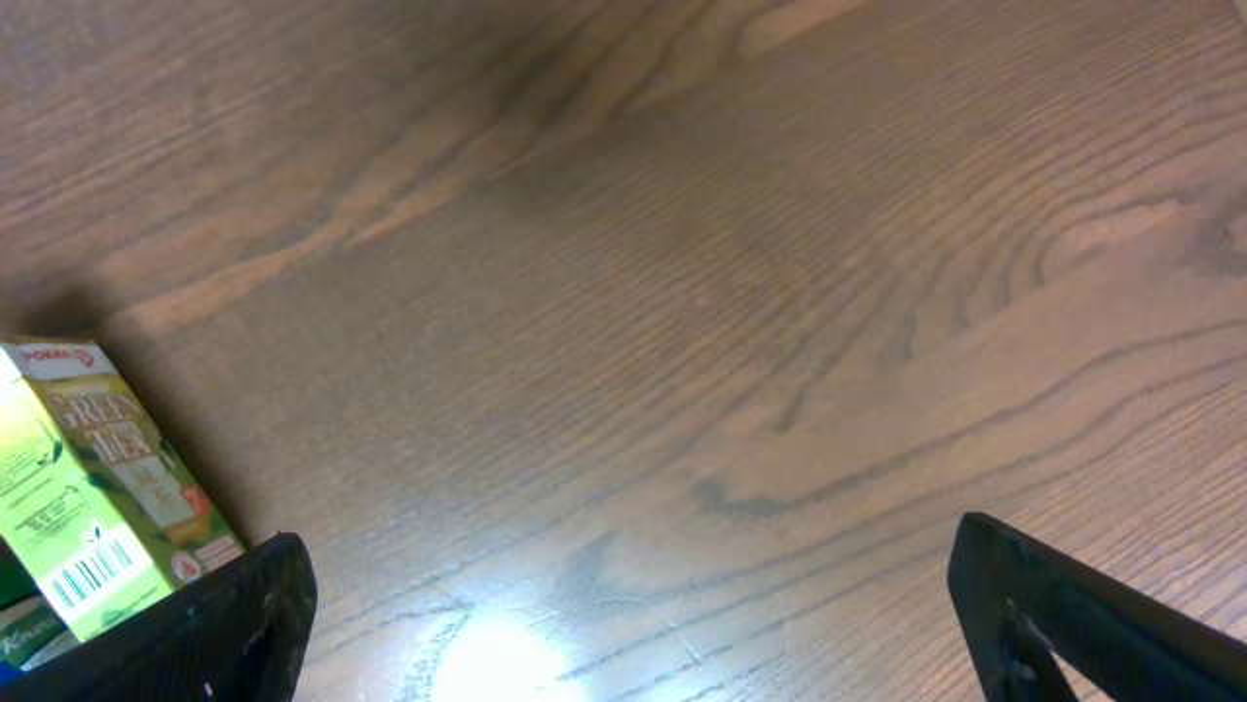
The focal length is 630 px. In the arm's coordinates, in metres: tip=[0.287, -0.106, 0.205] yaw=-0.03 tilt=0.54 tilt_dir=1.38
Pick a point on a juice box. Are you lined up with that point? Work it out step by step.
Juice box: at (113, 529)
Spot straight below the gripper: (575, 464)
Offset right in the image ≈ -0.175 m
Offset up in the image ≈ -0.020 m
Image right, in the arm's axes = (cos(yaw), sin(yaw)) = (cos(-0.03), sin(-0.03)) = (1.000, -0.030)
Image up, in the arm's axes = (-sin(yaw), cos(yaw)) = (0.030, 1.000)
Move = offset right × image right + offset up × image up = -0.175 × (1.000, -0.030) + (-0.020) × (0.030, 1.000) = (-0.176, -0.015) m
Target = tip + move = (0.287, -0.106) + (-0.176, -0.015) = (0.111, -0.121) m
Distance to move = √((-0.176)² + (-0.015)²) = 0.177 m
Lined up (within 0.02 m)? 0.177 ≥ 0.02, so no
